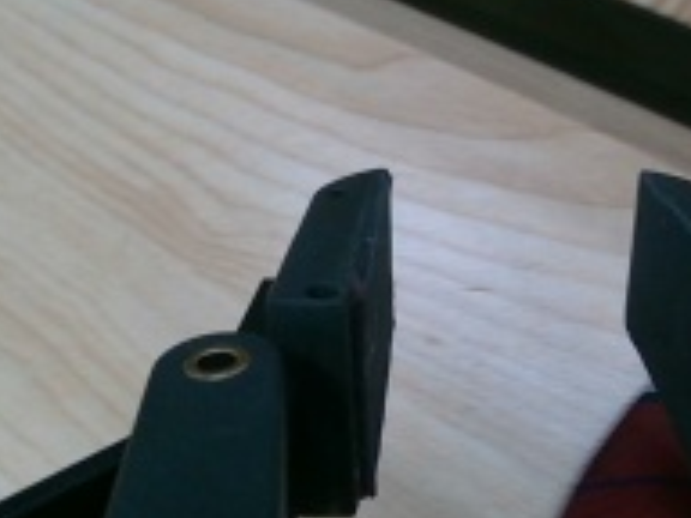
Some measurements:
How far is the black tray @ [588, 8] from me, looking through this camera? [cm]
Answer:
roughly 18.0 cm
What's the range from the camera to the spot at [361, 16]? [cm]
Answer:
roughly 22.6 cm
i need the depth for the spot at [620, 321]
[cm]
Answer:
roughly 16.4 cm
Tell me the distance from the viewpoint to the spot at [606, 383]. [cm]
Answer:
roughly 15.7 cm
